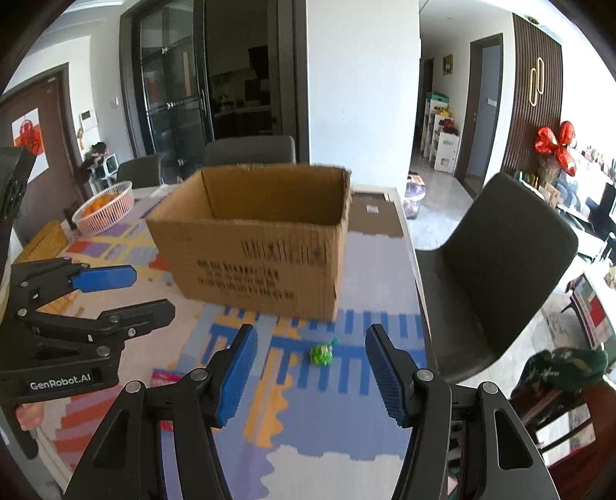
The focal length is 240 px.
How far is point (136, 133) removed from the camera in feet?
4.528

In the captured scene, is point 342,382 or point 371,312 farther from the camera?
point 371,312

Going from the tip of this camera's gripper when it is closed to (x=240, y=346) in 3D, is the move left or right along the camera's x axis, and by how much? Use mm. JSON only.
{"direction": "left", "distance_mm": 32}

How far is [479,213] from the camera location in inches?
21.90

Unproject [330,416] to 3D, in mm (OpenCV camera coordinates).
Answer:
(20, 158, 211)

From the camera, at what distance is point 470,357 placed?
467 millimetres

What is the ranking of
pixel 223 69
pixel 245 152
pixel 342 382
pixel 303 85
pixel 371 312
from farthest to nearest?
pixel 223 69, pixel 303 85, pixel 245 152, pixel 371 312, pixel 342 382

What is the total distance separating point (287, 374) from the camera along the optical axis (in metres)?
0.249

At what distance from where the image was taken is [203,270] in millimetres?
270

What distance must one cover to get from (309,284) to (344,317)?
9.2 cm

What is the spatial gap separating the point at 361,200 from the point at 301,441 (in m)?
0.518

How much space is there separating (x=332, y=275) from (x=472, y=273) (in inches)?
22.25

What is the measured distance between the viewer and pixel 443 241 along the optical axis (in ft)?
5.504

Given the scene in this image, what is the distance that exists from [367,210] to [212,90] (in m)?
4.029

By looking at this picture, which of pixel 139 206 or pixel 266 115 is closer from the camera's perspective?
pixel 139 206

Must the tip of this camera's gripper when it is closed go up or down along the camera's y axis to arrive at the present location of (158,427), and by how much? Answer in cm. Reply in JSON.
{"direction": "down", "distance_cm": 2.1}

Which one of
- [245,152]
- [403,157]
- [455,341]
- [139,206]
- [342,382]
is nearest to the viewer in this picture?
[342,382]

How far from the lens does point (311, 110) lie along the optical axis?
1.132 meters

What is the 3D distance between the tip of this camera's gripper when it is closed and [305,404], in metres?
0.146

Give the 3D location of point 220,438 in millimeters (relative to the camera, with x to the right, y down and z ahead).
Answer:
(-96, 183, 187)

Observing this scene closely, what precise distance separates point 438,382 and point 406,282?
30.1cm

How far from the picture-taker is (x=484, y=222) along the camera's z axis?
53.6 centimetres

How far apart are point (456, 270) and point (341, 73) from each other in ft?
3.677

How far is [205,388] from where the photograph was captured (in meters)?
0.070

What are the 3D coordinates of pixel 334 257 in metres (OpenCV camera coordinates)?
(0.021, -0.007, 0.216)

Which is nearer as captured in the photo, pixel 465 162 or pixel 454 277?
pixel 454 277

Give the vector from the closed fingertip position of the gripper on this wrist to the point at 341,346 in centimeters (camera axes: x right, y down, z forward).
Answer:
(3.5, 6.3, 14.7)
